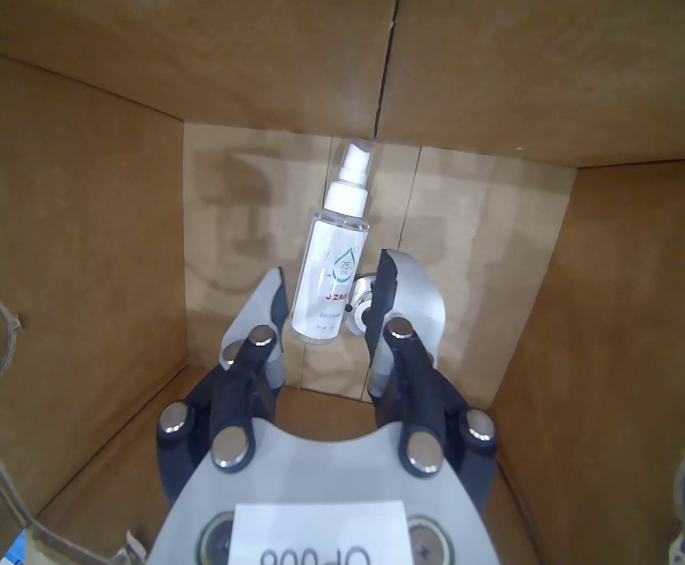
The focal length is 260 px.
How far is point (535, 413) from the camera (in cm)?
17.1
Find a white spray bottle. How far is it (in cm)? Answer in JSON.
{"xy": [339, 232], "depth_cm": 15.9}
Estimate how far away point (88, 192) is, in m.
0.138
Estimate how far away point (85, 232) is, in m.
0.140
